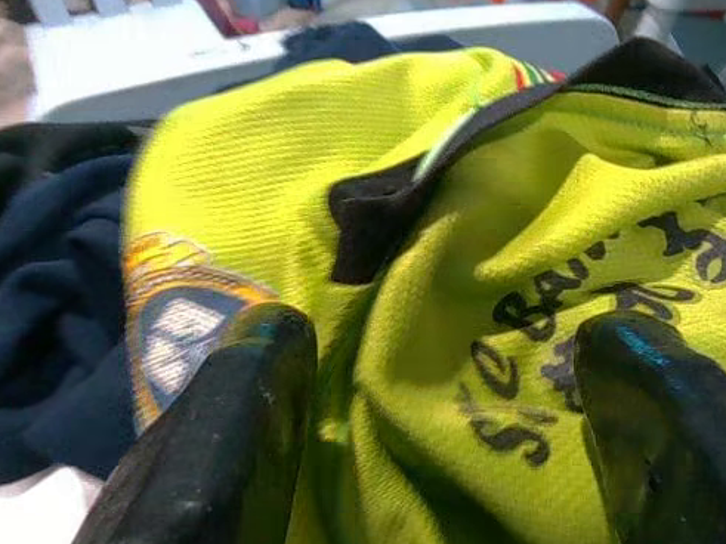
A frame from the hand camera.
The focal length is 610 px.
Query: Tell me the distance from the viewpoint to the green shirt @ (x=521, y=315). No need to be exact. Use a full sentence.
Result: The photo places the green shirt @ (x=521, y=315) at a depth of 5 in.
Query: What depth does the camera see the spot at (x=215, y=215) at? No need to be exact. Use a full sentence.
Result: Relative to the camera, the spot at (x=215, y=215) sits at a depth of 5 in.
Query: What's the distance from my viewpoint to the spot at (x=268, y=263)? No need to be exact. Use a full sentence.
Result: The camera is separated from the spot at (x=268, y=263) by 5 in.
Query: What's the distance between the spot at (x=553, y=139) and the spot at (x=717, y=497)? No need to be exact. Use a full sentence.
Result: The real-world distance between the spot at (x=553, y=139) and the spot at (x=717, y=497) is approximately 4 in.
